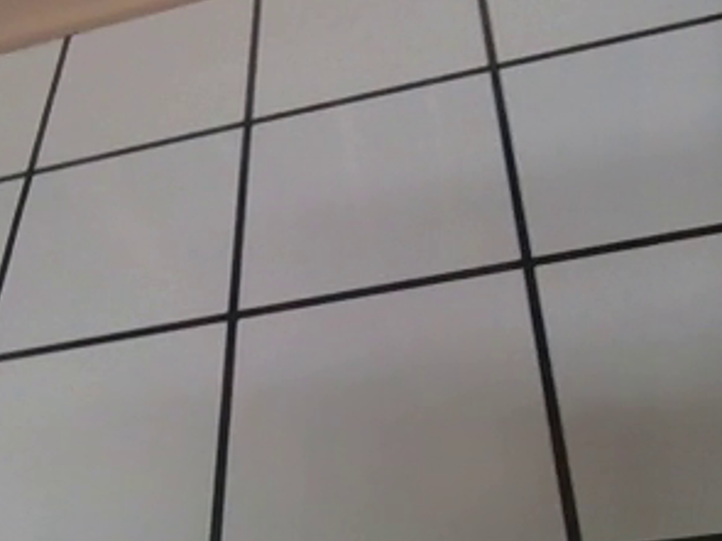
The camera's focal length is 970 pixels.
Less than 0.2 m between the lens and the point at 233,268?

no

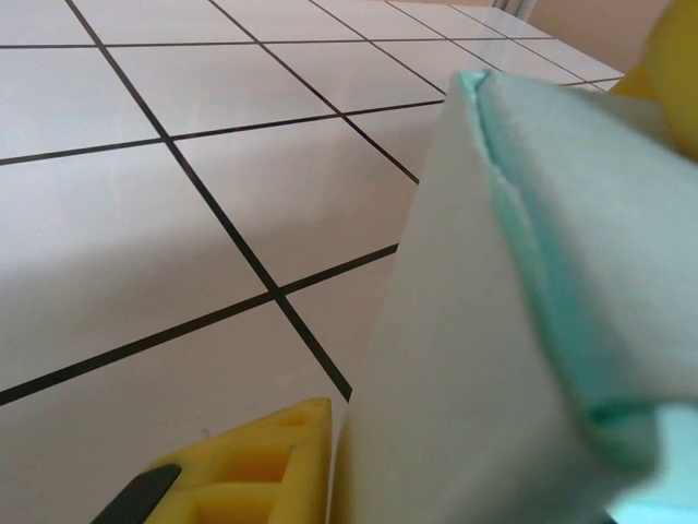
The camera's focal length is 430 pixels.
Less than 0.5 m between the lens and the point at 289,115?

yes

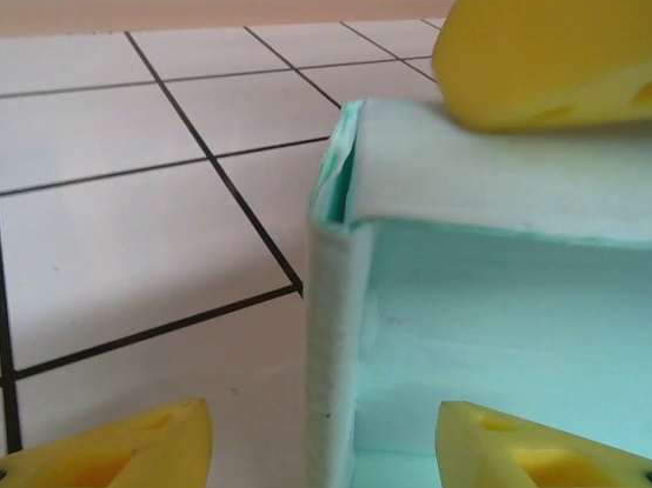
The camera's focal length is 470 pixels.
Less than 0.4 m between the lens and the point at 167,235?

yes

